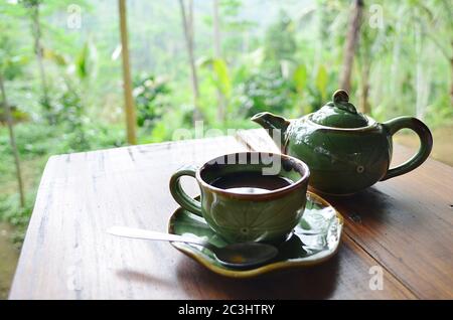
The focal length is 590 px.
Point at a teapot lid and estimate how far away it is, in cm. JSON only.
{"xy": [339, 113], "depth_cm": 62.4}
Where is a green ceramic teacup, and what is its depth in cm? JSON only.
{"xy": [246, 205], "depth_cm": 50.3}
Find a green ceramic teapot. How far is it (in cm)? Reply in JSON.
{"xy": [344, 146], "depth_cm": 60.1}
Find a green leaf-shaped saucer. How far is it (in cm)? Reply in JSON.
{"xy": [291, 251], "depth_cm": 52.9}
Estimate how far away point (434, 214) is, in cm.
61.1
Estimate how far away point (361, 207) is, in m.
0.62
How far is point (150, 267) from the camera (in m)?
0.53
